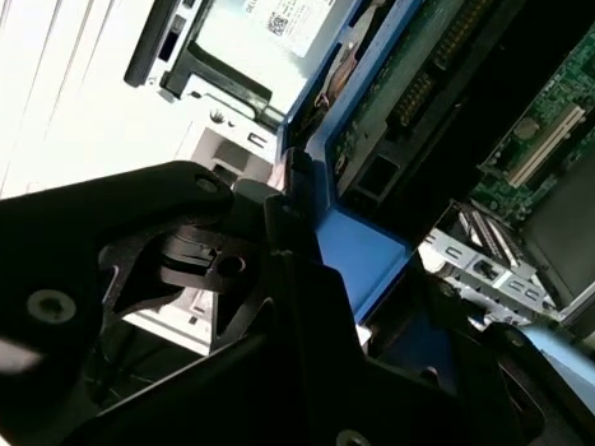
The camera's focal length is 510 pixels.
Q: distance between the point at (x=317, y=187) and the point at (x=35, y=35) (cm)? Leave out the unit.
41.5
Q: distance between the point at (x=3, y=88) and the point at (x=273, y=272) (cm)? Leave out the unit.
47.8
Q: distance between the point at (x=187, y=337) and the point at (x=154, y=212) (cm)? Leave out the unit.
54.1
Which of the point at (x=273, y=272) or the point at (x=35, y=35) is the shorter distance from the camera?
point at (x=273, y=272)
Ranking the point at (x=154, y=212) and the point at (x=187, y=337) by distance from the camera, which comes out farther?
point at (x=187, y=337)
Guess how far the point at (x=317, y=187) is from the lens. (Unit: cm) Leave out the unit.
14.2
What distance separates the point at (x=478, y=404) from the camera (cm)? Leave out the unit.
8.5
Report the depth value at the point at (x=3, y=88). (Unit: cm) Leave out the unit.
47.1
